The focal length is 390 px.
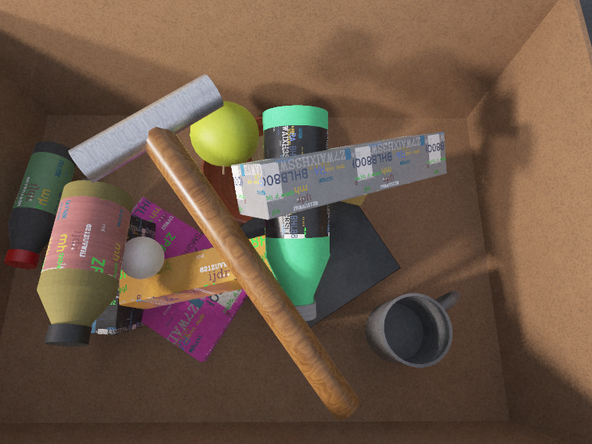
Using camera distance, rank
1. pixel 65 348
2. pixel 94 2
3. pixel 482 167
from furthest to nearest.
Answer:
pixel 482 167
pixel 65 348
pixel 94 2

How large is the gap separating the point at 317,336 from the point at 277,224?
21.1 cm

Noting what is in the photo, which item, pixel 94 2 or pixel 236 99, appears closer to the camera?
pixel 94 2

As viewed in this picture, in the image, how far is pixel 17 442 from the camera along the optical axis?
1.157ft

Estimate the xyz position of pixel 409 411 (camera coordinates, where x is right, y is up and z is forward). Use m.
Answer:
(0.129, -0.216, 0.441)

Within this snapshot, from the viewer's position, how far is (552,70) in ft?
1.21

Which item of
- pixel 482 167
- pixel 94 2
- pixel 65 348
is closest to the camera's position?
pixel 94 2

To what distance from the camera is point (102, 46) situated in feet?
1.38

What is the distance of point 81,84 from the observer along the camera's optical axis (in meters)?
0.48

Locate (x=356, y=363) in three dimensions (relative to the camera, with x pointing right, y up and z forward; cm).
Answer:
(7.1, -16.7, 45.5)

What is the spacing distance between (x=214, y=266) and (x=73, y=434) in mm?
219

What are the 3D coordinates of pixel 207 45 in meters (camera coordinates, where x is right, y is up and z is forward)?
(-0.095, 0.189, 0.419)

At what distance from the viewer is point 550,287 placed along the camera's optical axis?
14.57 inches

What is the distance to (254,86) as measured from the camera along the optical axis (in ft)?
1.59

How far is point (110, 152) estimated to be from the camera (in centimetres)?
26.9

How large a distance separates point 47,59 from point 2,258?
23.7cm

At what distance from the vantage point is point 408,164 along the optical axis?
1.058 feet

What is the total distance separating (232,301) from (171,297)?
89mm

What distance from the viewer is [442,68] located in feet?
1.48

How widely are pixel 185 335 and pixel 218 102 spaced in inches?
10.91

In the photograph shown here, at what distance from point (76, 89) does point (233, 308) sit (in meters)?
0.34

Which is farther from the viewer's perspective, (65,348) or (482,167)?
(482,167)
